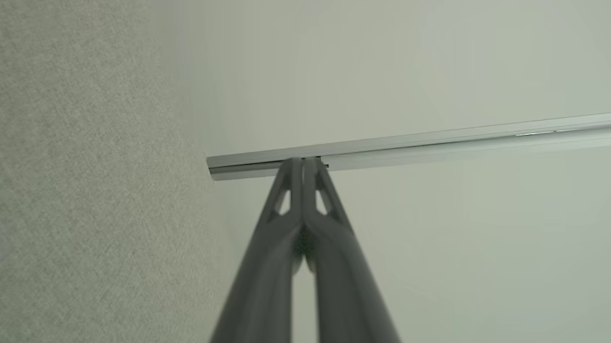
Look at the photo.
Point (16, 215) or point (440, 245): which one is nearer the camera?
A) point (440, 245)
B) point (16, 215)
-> B)
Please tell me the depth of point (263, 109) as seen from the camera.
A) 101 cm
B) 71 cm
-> B)
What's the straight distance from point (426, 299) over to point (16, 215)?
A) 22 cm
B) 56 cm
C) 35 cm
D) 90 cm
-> D)
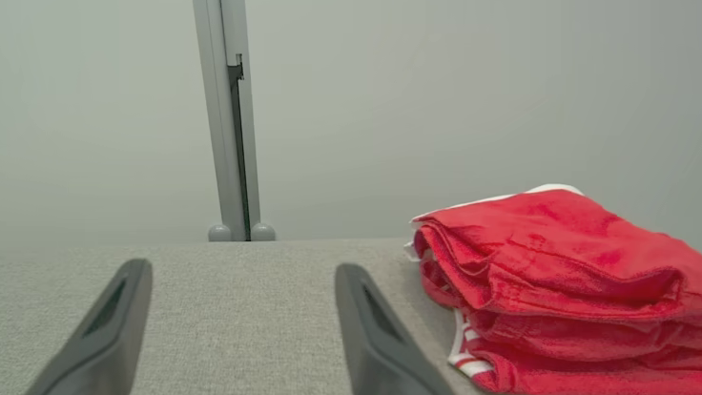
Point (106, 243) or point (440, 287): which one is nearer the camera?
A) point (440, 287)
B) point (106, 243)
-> A)
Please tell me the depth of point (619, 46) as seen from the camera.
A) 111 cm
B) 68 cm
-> B)
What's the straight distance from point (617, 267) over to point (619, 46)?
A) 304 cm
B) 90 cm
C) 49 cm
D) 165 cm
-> C)
